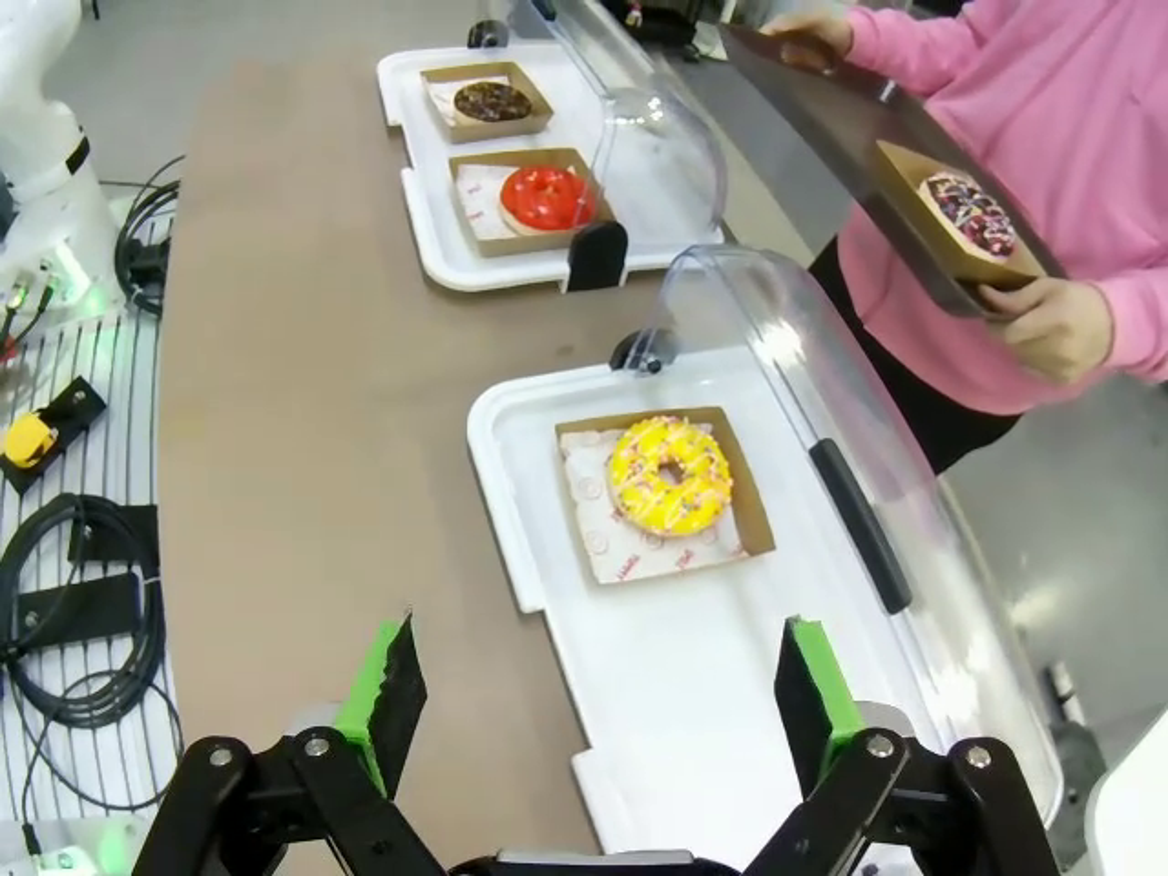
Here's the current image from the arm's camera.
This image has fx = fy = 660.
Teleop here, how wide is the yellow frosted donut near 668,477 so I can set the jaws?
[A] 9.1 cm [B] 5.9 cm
A
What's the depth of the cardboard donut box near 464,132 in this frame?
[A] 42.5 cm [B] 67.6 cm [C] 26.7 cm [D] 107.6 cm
B
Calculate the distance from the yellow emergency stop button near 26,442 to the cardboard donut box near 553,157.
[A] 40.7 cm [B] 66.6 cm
B
